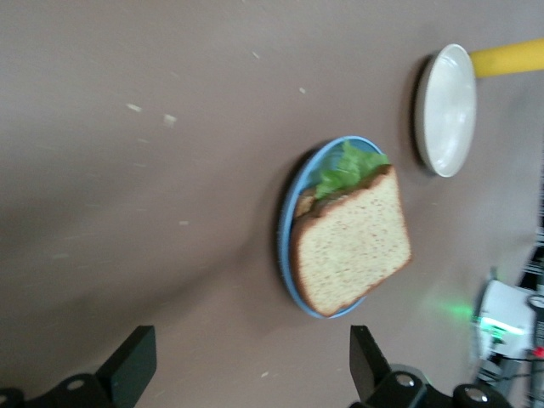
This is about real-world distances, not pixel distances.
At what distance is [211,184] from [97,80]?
10.7cm

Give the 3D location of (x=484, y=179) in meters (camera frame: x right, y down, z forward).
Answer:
(0.501, -0.066, 0.783)

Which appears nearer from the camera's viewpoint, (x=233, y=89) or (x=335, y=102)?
(x=233, y=89)

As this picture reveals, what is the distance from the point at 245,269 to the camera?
30.6cm

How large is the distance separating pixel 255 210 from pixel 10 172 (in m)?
0.180

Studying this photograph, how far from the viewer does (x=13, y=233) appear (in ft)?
0.605

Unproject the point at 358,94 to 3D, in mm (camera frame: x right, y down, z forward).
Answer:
(99, -134, 390)

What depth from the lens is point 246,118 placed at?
0.285m

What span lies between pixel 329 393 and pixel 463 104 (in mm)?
521

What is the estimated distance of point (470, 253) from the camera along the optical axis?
78.8cm

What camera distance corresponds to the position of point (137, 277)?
237 mm

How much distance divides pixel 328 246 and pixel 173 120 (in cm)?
17.2

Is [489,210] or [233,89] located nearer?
[233,89]

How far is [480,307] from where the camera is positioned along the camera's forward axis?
0.911m

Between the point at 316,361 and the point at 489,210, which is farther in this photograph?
the point at 489,210

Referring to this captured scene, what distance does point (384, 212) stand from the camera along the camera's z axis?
351mm

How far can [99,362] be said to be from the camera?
0.743 ft

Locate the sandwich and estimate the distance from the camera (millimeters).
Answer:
(352,246), 326 millimeters
